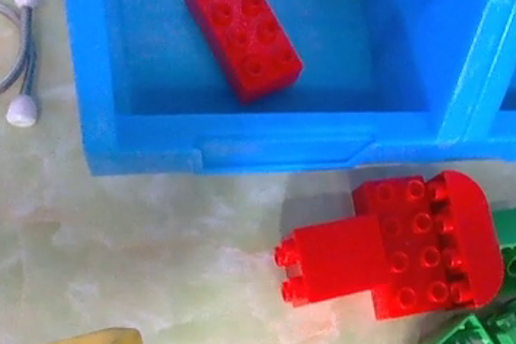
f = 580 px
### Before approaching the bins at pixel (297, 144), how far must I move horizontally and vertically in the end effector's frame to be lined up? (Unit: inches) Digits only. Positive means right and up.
-0.9, -1.7

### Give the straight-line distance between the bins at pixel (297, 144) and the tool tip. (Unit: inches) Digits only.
5.7

